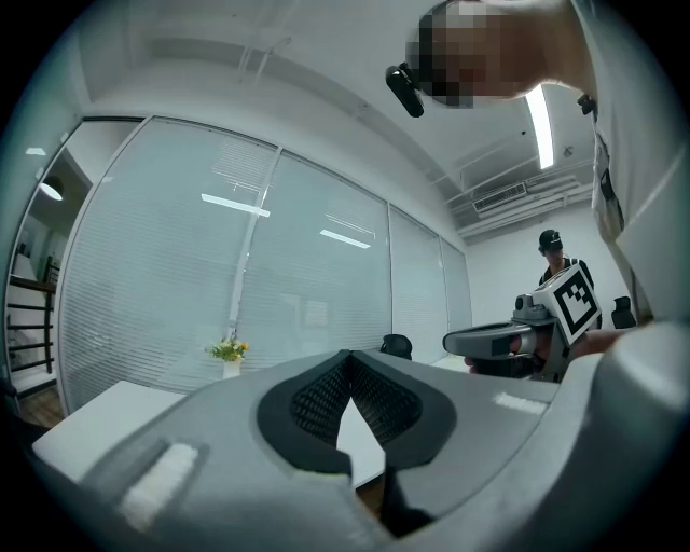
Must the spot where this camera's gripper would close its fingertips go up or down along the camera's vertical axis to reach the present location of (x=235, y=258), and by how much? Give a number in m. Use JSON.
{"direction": "up", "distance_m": 0.133}

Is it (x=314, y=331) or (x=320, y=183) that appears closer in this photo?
(x=314, y=331)

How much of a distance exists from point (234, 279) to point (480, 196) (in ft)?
11.061

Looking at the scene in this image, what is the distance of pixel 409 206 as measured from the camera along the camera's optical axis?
5.810ft

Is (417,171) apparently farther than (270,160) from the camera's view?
Yes

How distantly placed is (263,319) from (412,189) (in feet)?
7.273

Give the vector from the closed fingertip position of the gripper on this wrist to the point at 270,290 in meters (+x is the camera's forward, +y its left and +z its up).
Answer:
(0.702, 0.410, -0.036)

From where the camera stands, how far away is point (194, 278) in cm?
61.1

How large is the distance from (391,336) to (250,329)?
35.00 inches

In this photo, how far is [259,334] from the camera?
74.0 centimetres

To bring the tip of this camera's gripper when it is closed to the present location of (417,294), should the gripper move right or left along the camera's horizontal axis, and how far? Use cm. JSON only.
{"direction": "right", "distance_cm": 69.2}

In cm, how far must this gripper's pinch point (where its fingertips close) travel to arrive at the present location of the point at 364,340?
105.8

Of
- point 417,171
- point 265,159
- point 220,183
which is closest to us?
point 220,183

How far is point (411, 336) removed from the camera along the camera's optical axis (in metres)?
1.338

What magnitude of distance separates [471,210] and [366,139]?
2.416 m

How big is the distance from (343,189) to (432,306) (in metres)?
1.479

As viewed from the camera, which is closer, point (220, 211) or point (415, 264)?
point (220, 211)

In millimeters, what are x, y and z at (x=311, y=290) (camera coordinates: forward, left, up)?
(940, 206, -99)

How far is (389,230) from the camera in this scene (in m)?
1.457

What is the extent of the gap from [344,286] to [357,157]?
1319mm

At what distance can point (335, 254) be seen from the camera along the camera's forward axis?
3.549 feet

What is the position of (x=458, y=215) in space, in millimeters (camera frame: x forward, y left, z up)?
(2777, -2254, 1178)

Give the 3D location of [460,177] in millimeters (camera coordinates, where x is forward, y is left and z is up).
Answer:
(2065, -1841, 1551)

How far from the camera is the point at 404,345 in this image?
1.091 m

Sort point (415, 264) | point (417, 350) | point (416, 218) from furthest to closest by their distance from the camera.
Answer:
point (416, 218), point (415, 264), point (417, 350)

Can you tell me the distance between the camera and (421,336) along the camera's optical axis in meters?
1.419

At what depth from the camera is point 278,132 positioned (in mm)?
997
